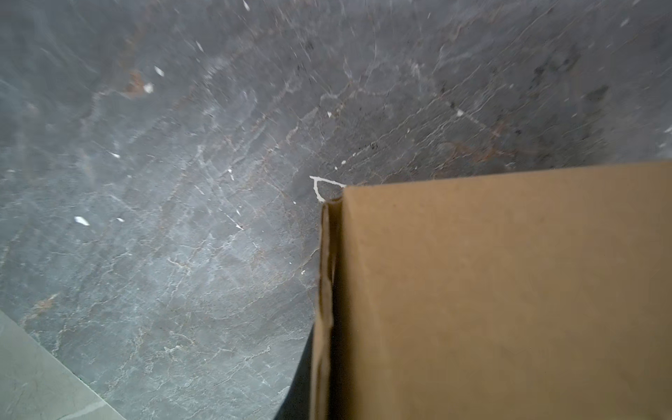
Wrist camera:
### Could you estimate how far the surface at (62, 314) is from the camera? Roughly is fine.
24 cm.

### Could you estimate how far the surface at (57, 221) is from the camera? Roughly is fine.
20 cm.

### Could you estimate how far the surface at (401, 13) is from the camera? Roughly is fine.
15 cm.

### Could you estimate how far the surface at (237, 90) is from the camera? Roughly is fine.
16 cm.

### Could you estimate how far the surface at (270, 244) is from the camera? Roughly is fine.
21 cm.

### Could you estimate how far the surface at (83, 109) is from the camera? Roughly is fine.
17 cm.

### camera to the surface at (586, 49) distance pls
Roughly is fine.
16 cm.

